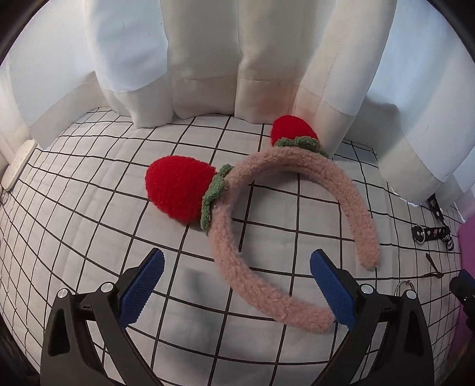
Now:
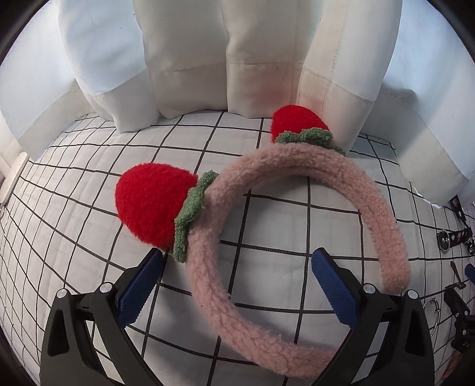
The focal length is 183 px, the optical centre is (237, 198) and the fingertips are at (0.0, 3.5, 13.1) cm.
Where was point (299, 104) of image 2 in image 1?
[294, 115]
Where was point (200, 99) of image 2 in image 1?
[211, 104]
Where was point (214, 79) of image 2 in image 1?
[225, 89]
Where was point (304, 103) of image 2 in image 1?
[298, 114]
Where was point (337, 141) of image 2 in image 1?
[323, 146]
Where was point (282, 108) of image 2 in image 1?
[281, 117]
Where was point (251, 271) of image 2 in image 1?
[255, 241]
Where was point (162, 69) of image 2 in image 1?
[183, 76]
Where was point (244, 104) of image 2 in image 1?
[248, 111]
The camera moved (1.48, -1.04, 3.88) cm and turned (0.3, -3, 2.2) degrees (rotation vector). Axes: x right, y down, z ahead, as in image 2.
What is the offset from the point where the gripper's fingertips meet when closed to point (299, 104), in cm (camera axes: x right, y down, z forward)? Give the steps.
Match in image 1: (294, 115)
Lens distortion: too large to triangulate
Depth: about 16.2 cm
Right of the camera: about 6.3 cm
Down from the camera: about -9.6 cm
From the fingertips = (right, down, depth) - fingertips = (6.3, -9.6, 16.2) - (0.0, 3.5, 13.1) = (6.3, -13.1, 3.1) cm
Between the fingers? no
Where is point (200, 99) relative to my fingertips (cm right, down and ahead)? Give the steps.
Match in image 1: (211, 104)
Lens distortion: too large to triangulate
Depth: about 18.1 cm
Right of the camera: about -4.2 cm
Down from the camera: about -11.2 cm
From the fingertips = (right, down, depth) - fingertips = (-4.2, -11.2, 18.1) - (0.0, 3.5, 13.1) = (-4.2, -14.7, 5.0) cm
Between the fingers? no
